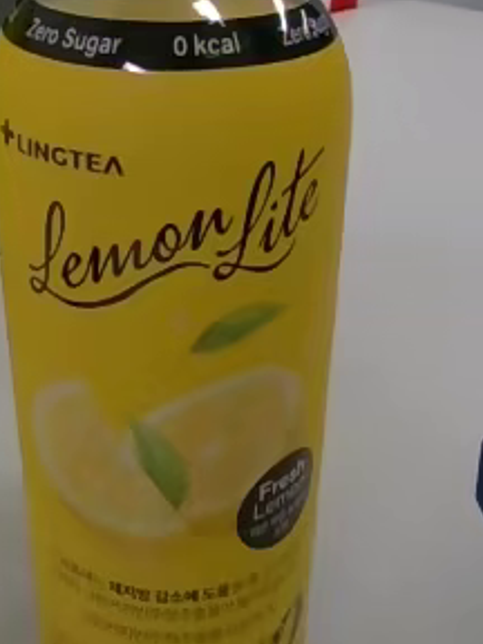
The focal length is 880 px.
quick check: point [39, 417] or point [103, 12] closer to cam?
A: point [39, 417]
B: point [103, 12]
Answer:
B
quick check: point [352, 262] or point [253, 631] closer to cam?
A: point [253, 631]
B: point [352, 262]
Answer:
A
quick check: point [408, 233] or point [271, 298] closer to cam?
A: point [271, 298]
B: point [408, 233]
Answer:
A
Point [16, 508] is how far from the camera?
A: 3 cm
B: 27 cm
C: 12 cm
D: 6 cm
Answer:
B
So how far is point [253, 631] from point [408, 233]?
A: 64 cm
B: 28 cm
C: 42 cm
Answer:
B
